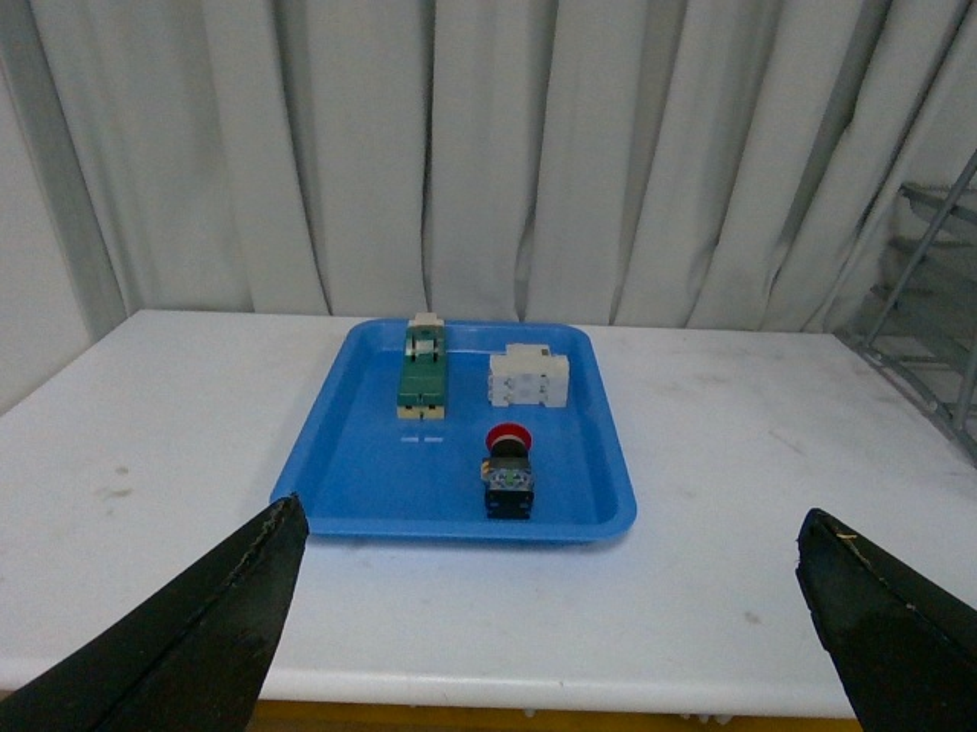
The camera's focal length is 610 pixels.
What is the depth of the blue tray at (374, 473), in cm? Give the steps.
True size ≈ 26.1 cm
Edges: (303, 427), (615, 435)
Apparent size = √((615 - 303)² + (435 - 427)²) = 312 px
Distance from the camera = focal length · true size / apparent size = 610 · 26.1 / 312 = 51.0 cm
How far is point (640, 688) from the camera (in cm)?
35.2
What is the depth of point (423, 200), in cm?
67.6
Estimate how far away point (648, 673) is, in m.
0.359
